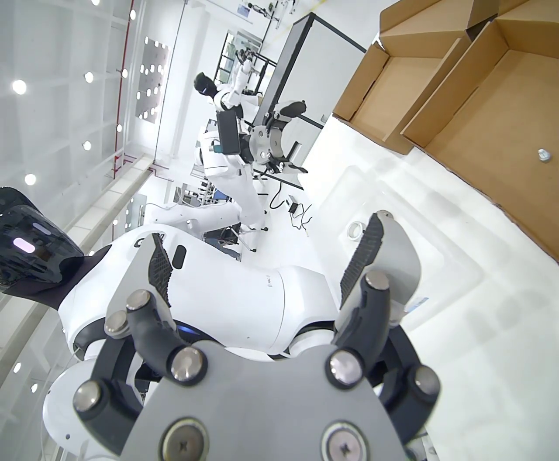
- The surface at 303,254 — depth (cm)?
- Approximately 227.6 cm.
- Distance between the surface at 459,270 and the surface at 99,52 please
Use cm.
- 650.9 cm
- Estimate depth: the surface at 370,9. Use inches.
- It's roughly 75.1 in from the lens.
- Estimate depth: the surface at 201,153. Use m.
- I'd say 0.505 m.
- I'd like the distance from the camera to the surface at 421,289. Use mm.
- Around 335 mm.
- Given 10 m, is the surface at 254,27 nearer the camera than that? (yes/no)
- Yes.
